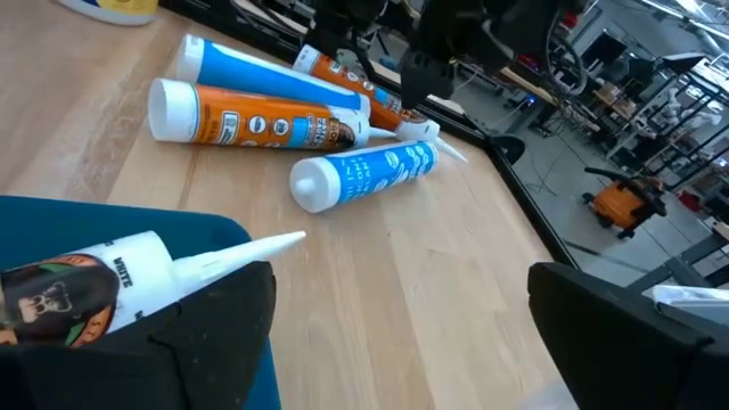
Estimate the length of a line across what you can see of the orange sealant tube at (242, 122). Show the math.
Physical size ≈ 21.6 cm
Opposite edges: (148, 107), (365, 142)
Size in pixels = √((365 - 148)² + (142 - 107)²) = 220 px
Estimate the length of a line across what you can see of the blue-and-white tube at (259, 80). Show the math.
Physical size ≈ 21.4 cm
Opposite edges: (178, 55), (370, 114)
Size in pixels = √((370 - 178)² + (114 - 55)²) = 201 px
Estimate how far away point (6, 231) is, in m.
0.146
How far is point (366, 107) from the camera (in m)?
0.458
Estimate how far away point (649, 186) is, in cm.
362.1
